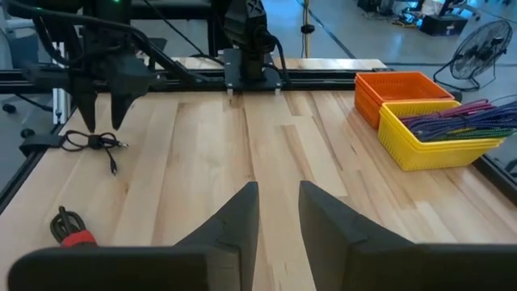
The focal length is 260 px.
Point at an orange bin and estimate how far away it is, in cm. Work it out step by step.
Location: (383, 87)
Endpoints: (355, 105), (428, 77)
Span in the image = √((428 - 355)² + (105 - 77)²) = 78 px
Real span ≈ 15.9 cm
Distance = focal length × real span / span in the image = 260 × 15.9 / 78 = 53.0 cm
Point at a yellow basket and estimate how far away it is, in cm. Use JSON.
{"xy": [417, 154], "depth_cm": 39.4}
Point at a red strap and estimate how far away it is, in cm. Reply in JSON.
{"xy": [79, 238], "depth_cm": 29.0}
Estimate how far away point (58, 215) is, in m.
0.321
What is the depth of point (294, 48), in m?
2.868
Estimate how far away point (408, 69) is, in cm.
281.6
